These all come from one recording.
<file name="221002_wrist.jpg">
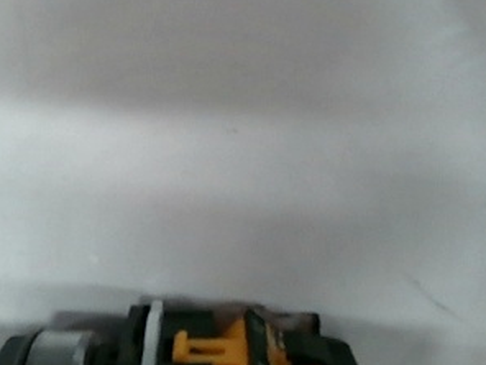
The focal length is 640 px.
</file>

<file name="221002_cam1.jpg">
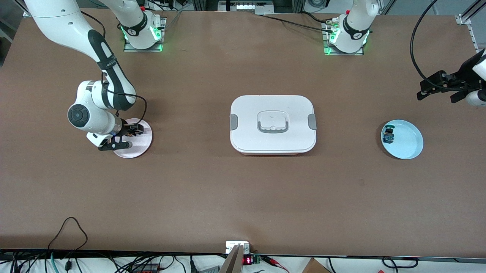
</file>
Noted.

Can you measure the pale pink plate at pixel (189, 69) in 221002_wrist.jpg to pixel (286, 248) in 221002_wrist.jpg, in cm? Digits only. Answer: 4.5
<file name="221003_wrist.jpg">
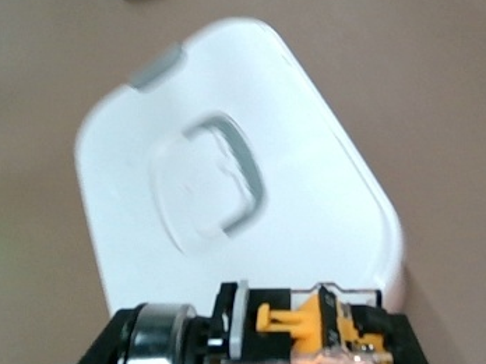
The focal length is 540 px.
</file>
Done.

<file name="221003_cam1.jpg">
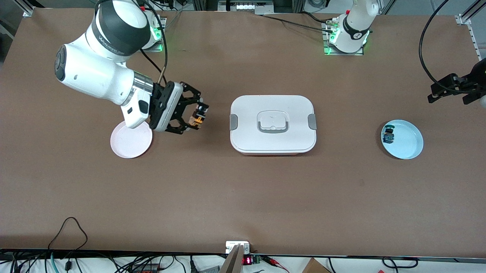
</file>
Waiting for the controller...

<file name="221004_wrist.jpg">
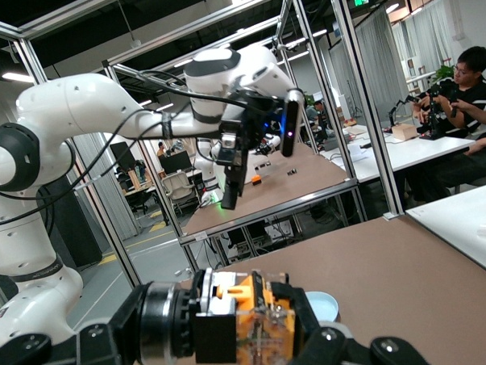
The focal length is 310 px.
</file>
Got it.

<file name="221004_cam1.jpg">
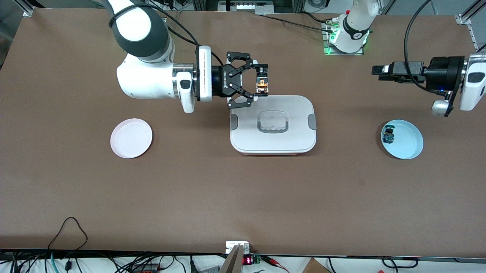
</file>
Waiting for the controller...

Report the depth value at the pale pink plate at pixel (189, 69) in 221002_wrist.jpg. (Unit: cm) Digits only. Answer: 12.8
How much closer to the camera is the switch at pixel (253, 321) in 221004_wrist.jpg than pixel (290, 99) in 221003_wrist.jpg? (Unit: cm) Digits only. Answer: 34.0
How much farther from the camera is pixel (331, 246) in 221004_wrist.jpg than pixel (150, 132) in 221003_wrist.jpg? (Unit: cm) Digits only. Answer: 68.4
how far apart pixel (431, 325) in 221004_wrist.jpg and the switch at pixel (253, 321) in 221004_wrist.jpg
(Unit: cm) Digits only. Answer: 75.5
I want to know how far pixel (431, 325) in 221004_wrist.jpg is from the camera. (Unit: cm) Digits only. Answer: 69.0
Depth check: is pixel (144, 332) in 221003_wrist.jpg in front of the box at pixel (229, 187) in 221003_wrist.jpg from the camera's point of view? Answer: yes
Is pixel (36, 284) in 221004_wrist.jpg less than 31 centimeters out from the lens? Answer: no
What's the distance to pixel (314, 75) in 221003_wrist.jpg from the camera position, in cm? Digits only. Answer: 66.1
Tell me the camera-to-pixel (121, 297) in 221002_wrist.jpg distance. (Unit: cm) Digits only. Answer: 14.8
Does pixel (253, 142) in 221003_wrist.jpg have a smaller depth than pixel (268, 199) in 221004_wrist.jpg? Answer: yes
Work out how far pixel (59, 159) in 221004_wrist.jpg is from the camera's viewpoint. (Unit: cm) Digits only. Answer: 60.4
